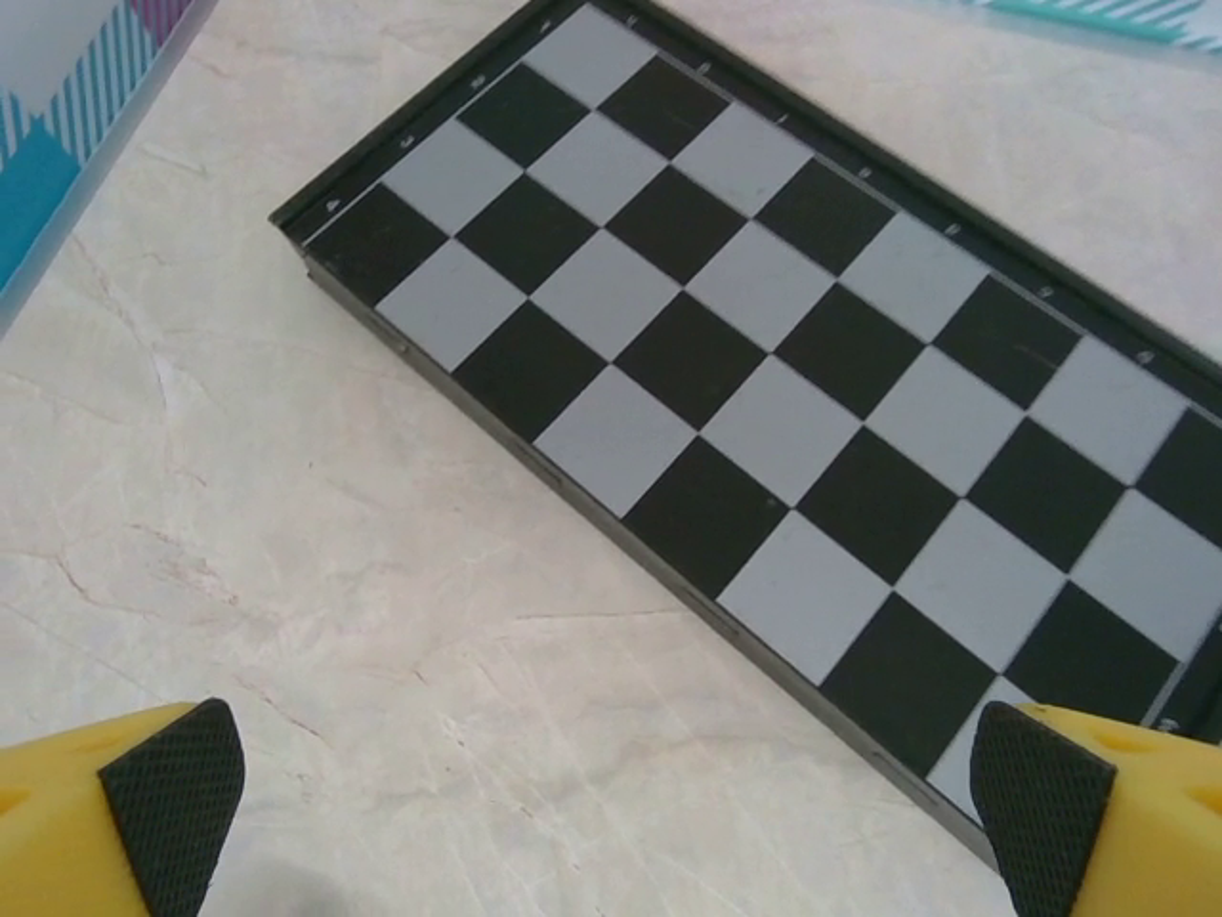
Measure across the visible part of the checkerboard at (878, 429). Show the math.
Actual size ≈ 33.4 cm
Edge pixels: (452, 78), (1180, 678)
Size in pixels = √((1180 − 452)² + (678 − 78)²) = 943 px
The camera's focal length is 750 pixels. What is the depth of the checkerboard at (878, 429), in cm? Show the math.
Distance = focal length × actual size ÷ size in pixels = 750 × 33.4 ÷ 943 = 26.6 cm
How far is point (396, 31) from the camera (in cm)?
36.7
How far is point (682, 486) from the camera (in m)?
0.249
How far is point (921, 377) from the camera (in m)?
0.259
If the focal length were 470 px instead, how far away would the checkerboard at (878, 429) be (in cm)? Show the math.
Distance = focal length × actual size ÷ size in pixels = 470 × 33.4 ÷ 943 = 16.6 cm
